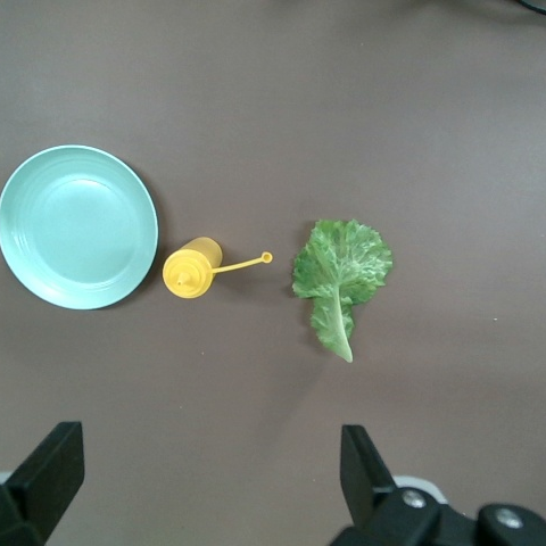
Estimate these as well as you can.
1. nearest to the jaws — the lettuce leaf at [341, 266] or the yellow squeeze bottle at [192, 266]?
yellow squeeze bottle
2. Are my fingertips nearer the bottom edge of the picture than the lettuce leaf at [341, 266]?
yes
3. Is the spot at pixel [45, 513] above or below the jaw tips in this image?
below
